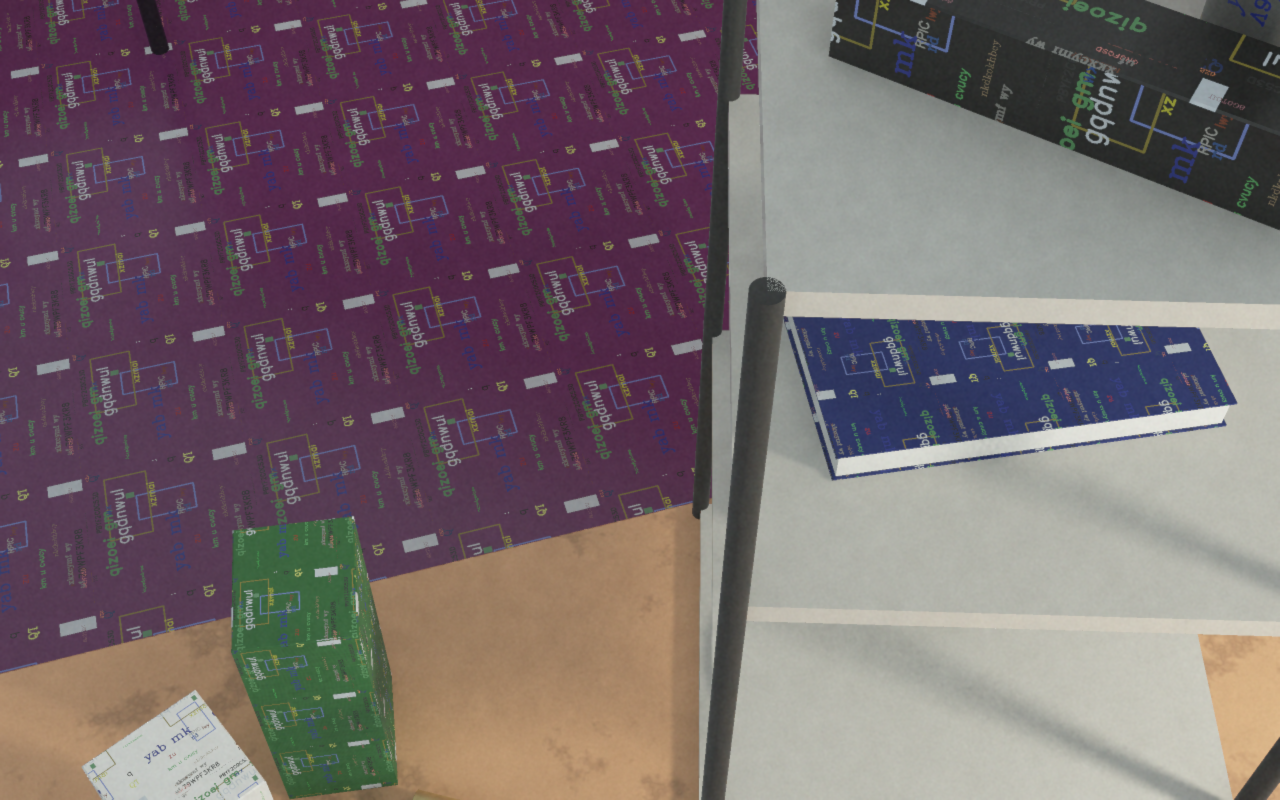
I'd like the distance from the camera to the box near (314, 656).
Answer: About 0.883 m from the camera.
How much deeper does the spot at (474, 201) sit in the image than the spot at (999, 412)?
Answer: Something like 1.607 m.
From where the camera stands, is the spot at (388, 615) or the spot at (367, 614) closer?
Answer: It's the spot at (367, 614).
